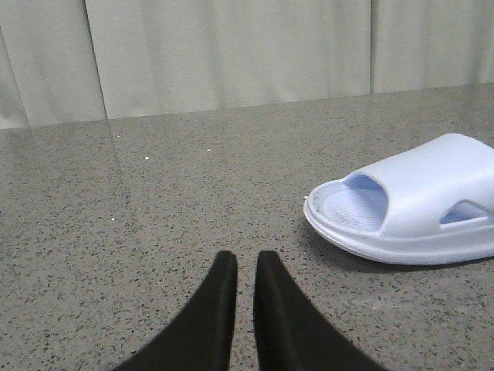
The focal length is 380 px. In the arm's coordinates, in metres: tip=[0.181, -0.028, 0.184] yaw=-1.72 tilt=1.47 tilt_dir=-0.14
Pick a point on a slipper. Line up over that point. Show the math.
Slipper: at (417, 206)
Where the gripper would land: below the image
Gap right in the image ≈ 0.100 m
Gap up in the image ≈ 0.106 m
Image right, in the arm's axes = (cos(yaw), sin(yaw)) = (cos(-1.72), sin(-1.72)) = (-0.149, -0.989)
Image up, in the arm's axes = (-sin(yaw), cos(yaw)) = (0.989, -0.149)
Move = gap right × image right + gap up × image up = 0.100 × (-0.149, -0.989) + 0.106 × (0.989, -0.149) = (0.090, -0.115) m
Target = tip + move = (0.181, -0.028) + (0.090, -0.115) = (0.271, -0.143) m
Distance to move = √(0.090² + (-0.115)²) = 0.146 m
Lined up before moving (within 0.02 m)? 0.146 ≥ 0.02, so no
